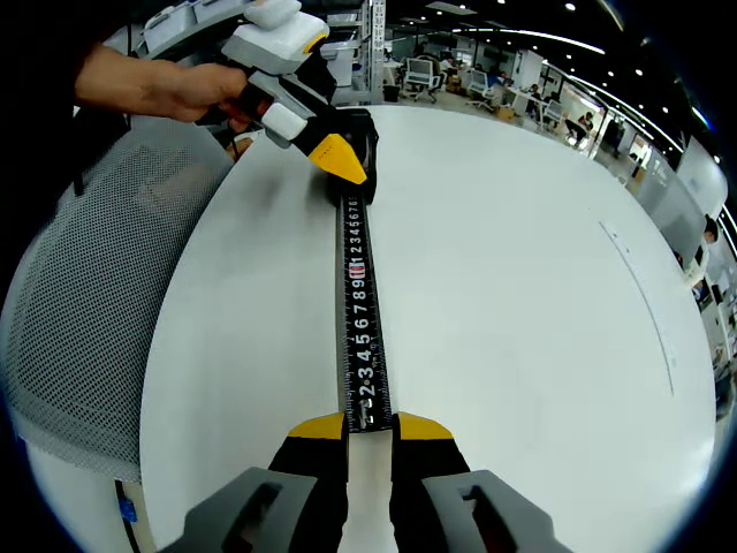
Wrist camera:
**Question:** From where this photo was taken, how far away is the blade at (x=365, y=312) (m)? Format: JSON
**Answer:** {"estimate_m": 0.144}

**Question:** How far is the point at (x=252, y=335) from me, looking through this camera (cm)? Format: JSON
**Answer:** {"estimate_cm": 15.1}

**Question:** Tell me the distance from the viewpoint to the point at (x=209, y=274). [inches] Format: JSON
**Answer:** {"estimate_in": 7.0}

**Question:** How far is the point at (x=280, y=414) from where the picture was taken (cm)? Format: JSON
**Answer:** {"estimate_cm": 12.4}

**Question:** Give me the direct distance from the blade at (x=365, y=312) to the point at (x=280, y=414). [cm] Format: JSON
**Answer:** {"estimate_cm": 8.1}

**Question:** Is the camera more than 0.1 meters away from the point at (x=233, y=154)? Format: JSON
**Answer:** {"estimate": true}

